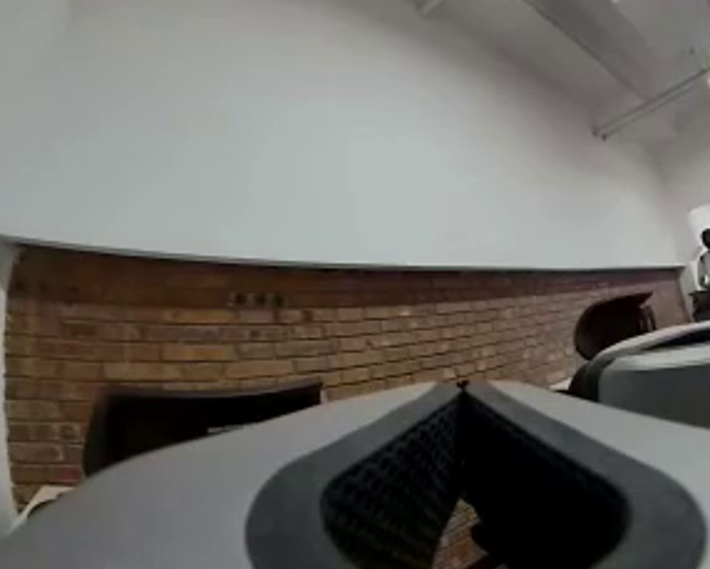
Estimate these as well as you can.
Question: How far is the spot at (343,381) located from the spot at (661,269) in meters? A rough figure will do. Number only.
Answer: 4.0

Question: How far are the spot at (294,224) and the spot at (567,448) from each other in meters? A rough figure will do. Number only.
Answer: 1.5

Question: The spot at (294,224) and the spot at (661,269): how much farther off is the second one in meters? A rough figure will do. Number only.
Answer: 1.9

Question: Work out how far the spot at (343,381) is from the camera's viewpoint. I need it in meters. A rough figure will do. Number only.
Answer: 1.6

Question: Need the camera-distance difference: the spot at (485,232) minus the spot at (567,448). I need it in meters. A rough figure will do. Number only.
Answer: 2.0

